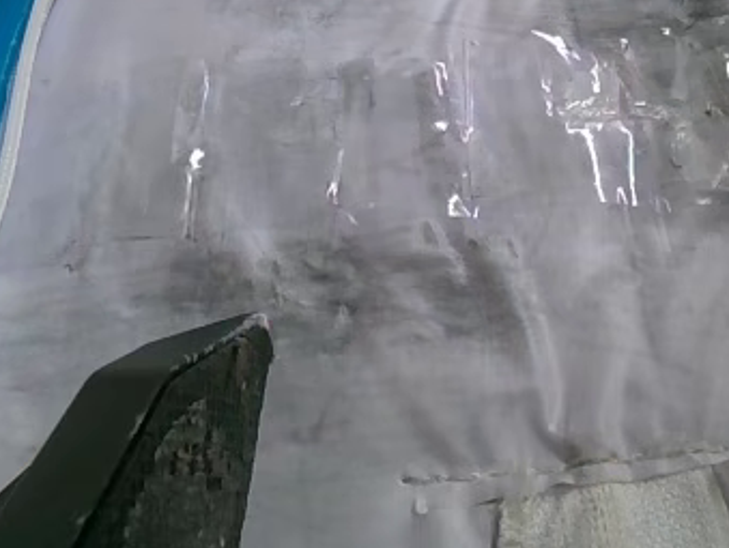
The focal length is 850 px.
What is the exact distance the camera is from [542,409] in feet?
0.315

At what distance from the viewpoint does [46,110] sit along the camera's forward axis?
140 mm

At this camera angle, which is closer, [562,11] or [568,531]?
[568,531]

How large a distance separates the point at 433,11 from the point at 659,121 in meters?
0.045

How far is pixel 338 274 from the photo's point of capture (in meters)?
0.114

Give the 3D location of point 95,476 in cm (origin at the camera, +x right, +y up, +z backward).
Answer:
(-2.0, -1.5, -6.7)

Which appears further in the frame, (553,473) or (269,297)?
(269,297)

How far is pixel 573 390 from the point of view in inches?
3.79

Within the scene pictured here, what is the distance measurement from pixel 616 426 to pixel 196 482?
0.045 metres

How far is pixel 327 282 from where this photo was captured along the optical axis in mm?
114

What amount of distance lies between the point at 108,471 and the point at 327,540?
0.034 meters

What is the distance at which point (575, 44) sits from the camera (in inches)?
5.10

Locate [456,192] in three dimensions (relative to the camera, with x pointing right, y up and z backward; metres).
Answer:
(0.013, 0.011, -0.117)

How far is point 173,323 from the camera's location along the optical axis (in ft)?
0.372

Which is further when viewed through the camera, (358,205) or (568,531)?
(358,205)

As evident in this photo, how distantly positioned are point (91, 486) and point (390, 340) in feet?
0.155

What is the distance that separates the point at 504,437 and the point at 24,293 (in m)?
0.069

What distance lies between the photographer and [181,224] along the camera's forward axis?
0.123 meters

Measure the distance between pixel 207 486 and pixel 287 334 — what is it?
0.091 feet

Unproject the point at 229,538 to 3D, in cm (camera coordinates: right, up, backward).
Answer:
(-1.4, -2.7, -9.1)

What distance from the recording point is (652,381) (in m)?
0.095

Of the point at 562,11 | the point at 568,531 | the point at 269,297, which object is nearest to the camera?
the point at 568,531

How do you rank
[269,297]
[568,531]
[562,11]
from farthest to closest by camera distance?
[562,11]
[269,297]
[568,531]
